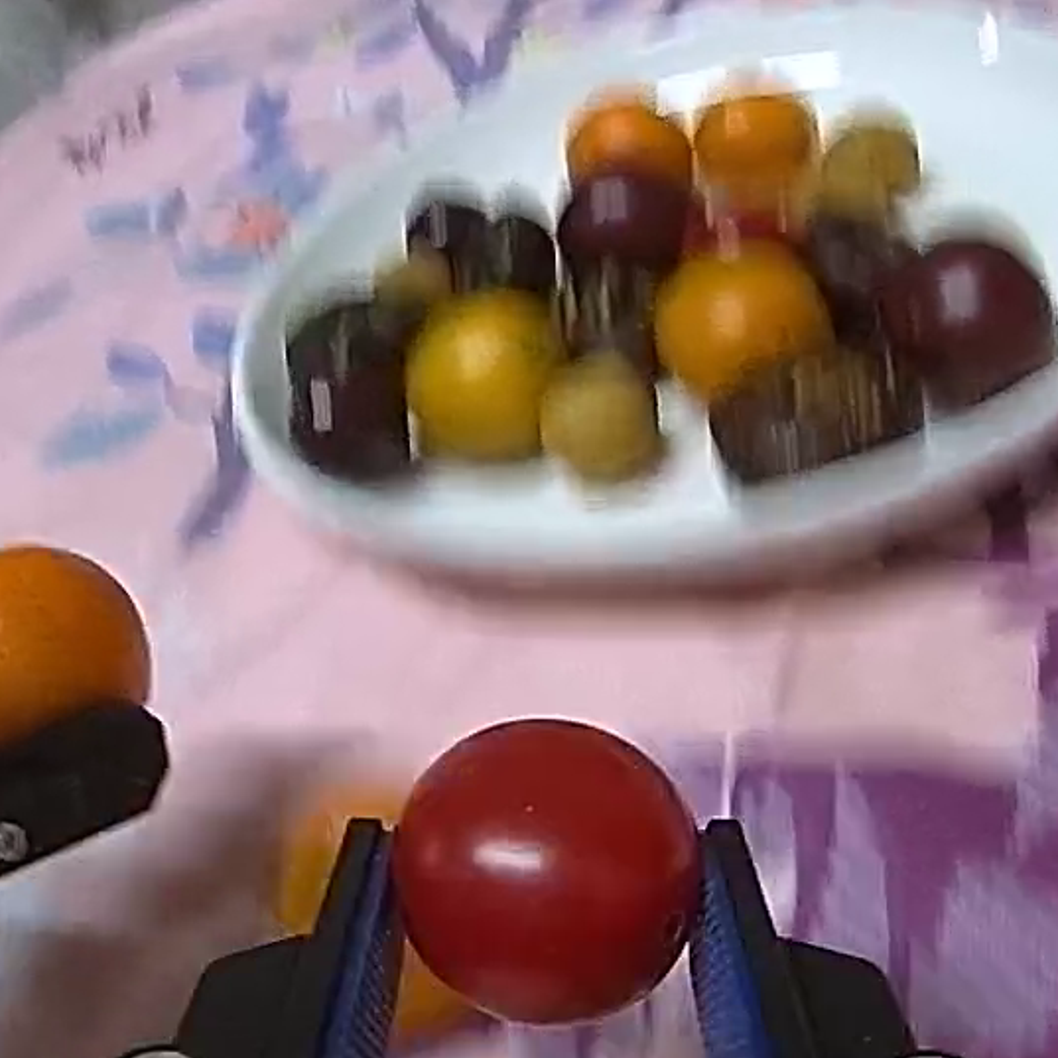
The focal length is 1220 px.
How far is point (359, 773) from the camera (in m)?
0.239
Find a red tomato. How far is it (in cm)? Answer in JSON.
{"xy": [548, 869], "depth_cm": 10.8}
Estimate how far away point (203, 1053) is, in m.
0.082
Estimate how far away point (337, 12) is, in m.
0.588
